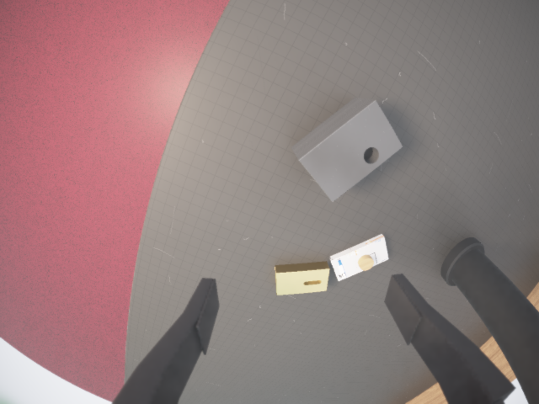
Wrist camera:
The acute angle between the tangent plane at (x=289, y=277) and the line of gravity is 89 degrees.
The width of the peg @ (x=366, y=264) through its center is 0.8 in.
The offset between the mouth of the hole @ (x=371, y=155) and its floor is 0.5 in.
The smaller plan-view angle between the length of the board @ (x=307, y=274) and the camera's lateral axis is 2 degrees.
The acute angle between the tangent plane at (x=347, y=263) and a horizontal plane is 0 degrees.
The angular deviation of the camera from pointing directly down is 25 degrees.
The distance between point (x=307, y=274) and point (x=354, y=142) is 6.8 in.
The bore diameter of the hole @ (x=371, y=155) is 0.6 in.
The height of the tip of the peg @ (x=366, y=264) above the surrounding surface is 0.3 in.
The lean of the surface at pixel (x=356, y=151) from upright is 90 degrees.
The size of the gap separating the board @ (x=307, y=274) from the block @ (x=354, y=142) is 4.2 in.
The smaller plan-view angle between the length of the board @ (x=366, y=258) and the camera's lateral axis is 24 degrees.
